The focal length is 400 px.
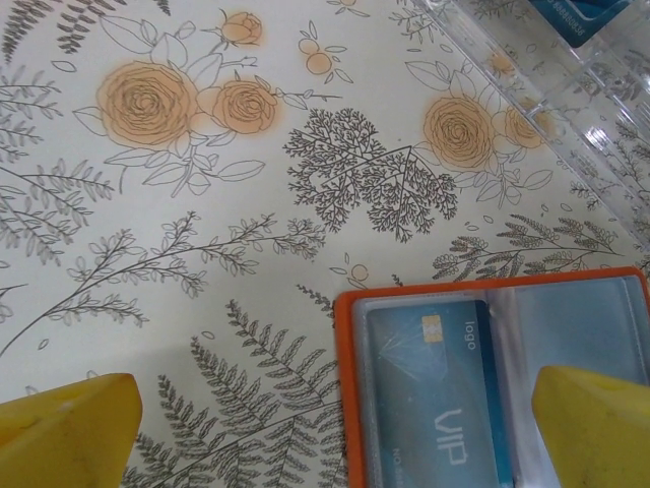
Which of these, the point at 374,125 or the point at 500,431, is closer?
the point at 500,431

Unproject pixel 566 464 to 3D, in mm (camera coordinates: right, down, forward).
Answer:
(50, 47, 83)

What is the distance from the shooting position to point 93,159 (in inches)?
6.28

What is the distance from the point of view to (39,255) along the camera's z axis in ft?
0.488

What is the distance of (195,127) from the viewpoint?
0.171m

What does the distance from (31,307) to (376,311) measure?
131mm

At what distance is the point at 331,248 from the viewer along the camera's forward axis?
17.4cm

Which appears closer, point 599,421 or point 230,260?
point 599,421

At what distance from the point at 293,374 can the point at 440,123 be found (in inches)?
5.49

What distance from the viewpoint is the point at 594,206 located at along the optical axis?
0.211 meters

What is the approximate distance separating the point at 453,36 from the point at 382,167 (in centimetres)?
8.9

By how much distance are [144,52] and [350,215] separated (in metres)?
0.116

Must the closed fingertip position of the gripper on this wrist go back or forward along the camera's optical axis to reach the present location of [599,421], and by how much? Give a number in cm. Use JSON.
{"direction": "back", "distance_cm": 2.1}

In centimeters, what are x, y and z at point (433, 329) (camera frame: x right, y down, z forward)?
(4.4, 3.6, 16.5)

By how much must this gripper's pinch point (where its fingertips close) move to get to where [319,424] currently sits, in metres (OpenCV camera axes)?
(-0.005, 0.038, 0.066)

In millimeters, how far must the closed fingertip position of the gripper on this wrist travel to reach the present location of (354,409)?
73

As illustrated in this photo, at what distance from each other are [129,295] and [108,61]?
101 mm

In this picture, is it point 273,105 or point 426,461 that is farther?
point 273,105

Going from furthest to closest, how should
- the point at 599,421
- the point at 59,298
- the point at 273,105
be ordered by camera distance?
the point at 273,105, the point at 59,298, the point at 599,421

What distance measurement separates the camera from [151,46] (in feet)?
0.570

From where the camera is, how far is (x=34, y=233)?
15.0cm

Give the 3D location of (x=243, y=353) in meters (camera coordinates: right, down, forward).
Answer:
(-0.034, 0.043, 0.158)

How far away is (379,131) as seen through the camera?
0.625 feet

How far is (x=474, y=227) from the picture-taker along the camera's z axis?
0.192 metres

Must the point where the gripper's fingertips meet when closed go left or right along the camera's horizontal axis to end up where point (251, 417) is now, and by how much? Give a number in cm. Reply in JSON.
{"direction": "left", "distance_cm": 3.2}

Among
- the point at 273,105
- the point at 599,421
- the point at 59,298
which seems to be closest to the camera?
the point at 599,421

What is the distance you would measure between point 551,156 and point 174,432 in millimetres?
223
